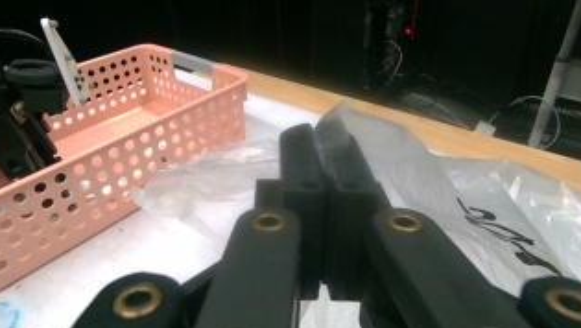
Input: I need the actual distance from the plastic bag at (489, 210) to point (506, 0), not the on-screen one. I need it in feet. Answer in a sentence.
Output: I get 5.2 ft.
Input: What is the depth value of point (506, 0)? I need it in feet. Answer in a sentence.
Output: It's about 5.1 ft away.
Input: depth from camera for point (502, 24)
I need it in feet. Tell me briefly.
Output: About 5.3 ft from the camera.
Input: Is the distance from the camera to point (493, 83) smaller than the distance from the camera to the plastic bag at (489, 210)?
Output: no
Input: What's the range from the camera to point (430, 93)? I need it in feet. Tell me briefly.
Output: Roughly 6.7 ft.
